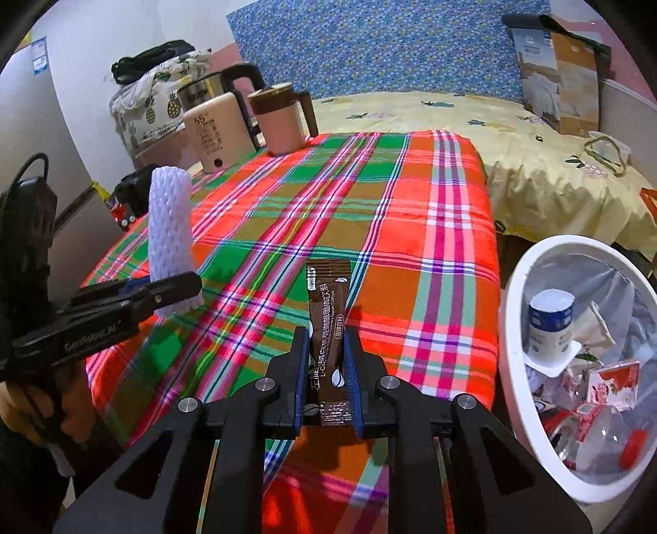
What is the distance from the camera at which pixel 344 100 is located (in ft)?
3.68

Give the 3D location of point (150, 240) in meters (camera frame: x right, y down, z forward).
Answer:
(-0.125, -0.024, 0.155)

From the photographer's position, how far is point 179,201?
159 mm

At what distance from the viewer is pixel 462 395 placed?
66 mm

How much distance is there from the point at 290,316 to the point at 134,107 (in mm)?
1311

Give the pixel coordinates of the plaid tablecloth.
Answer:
[410,246]

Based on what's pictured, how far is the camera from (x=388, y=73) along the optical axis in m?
1.03

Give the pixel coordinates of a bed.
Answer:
(534, 164)

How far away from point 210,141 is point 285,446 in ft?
1.76

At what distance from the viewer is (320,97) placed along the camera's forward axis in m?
1.26

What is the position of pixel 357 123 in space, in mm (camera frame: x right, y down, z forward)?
(129, -534, 789)

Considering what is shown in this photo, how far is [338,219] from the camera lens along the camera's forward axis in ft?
0.81

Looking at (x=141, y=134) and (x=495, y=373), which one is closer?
(x=495, y=373)

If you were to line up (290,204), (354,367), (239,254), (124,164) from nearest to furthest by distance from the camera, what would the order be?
(354,367), (239,254), (290,204), (124,164)

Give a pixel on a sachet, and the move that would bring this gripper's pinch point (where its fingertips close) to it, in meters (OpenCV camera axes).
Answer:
(329, 312), offset (0.003, -0.017, -0.007)

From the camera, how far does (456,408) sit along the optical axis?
62mm

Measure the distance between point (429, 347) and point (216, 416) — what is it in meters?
0.12

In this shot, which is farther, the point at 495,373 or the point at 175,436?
the point at 495,373

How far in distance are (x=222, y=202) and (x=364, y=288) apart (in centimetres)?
27.2

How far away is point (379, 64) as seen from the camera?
3.308ft
